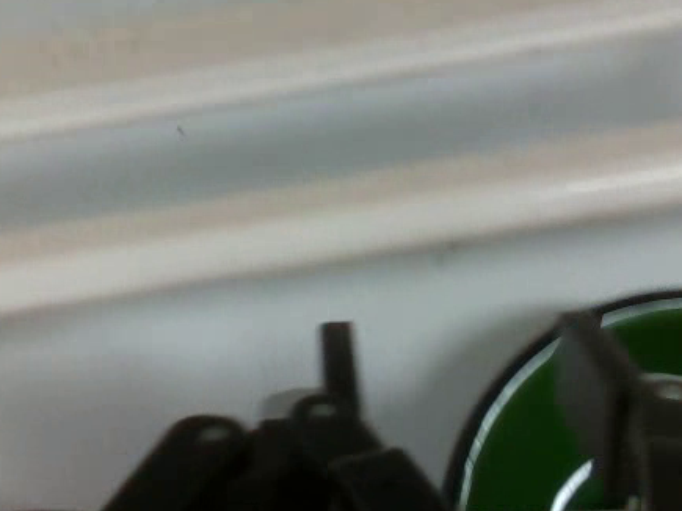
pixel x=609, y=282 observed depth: 14 inches
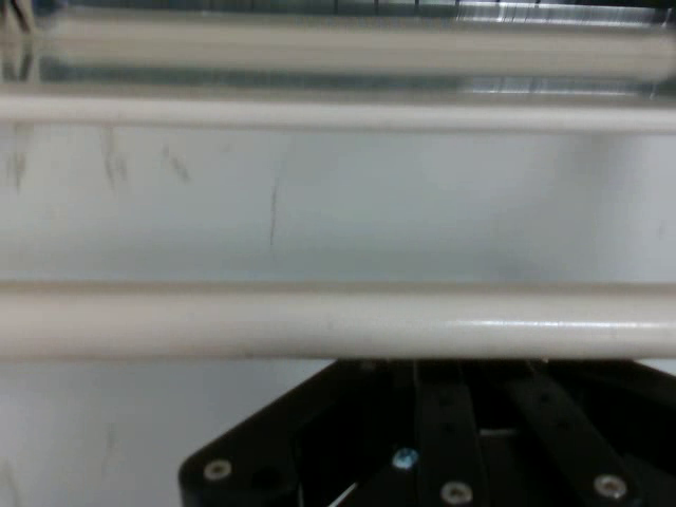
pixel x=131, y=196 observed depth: 13 inches
